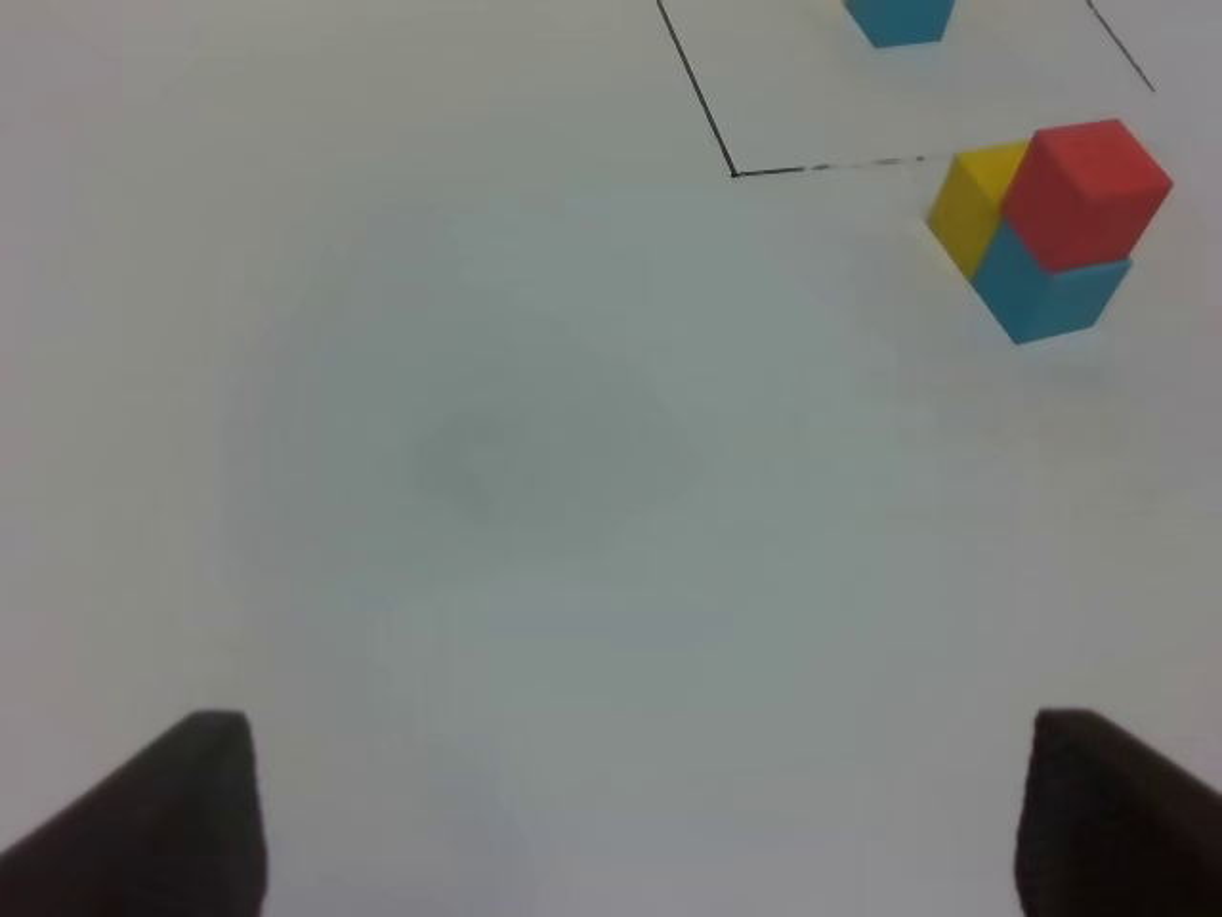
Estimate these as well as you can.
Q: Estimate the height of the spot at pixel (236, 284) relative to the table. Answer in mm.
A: 0 mm.
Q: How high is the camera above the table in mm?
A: 351 mm.
